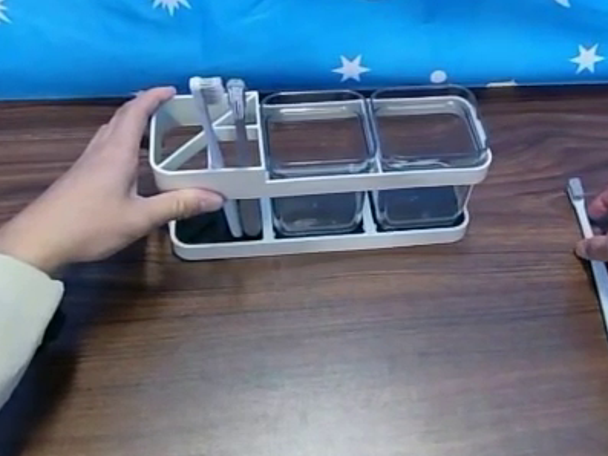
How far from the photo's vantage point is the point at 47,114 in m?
0.660

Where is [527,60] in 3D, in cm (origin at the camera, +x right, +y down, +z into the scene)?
(19.8, -16.4, 62.7)

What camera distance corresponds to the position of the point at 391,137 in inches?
25.07

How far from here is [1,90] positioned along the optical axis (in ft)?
2.142

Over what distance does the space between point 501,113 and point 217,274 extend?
1.047 feet

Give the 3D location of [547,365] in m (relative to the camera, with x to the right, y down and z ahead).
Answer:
(0.168, 0.105, 0.495)

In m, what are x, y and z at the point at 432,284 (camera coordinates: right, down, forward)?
(0.095, 0.046, 0.532)

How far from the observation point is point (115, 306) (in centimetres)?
52.6

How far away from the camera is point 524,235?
561mm

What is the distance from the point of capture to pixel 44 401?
483 mm

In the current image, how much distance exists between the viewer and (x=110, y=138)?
1.522 ft

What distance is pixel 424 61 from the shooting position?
0.619m

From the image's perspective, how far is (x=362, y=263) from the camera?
543 mm

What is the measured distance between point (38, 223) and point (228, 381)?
0.553 ft
